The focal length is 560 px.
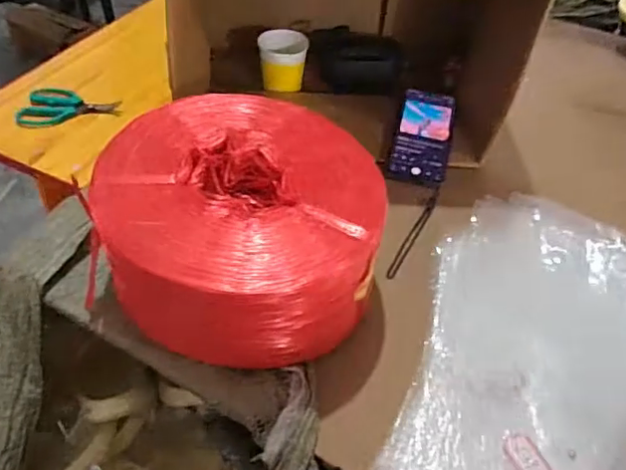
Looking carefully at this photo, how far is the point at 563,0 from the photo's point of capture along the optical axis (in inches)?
48.42

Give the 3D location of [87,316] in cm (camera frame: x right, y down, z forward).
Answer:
(-23.5, 8.4, 57.3)

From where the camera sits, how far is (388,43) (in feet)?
2.58

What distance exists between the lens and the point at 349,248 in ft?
1.63

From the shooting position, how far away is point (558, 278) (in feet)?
1.92

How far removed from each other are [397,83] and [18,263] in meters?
0.55

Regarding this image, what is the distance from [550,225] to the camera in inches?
24.94

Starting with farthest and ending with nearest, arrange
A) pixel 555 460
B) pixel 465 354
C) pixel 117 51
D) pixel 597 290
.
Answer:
pixel 117 51 > pixel 597 290 > pixel 465 354 > pixel 555 460

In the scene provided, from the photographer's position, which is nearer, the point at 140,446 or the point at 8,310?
the point at 8,310

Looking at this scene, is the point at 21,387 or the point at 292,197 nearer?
the point at 292,197

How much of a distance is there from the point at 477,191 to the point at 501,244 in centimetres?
19.2

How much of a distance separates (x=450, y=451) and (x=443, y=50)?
2.087 feet

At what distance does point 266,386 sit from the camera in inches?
20.57

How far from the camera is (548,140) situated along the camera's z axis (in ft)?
2.80

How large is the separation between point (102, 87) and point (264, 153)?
0.58 metres

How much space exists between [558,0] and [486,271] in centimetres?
93.1

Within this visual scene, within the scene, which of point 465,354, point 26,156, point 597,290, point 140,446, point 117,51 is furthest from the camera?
point 117,51

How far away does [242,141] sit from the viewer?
0.57 m

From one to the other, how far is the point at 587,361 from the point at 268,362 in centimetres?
29.2

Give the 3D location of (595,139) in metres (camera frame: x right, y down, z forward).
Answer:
(0.397, -0.134, 0.818)

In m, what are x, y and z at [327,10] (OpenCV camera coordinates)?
(0.023, -0.356, 0.898)

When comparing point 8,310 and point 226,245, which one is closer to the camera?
point 226,245

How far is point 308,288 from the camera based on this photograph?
1.635 feet
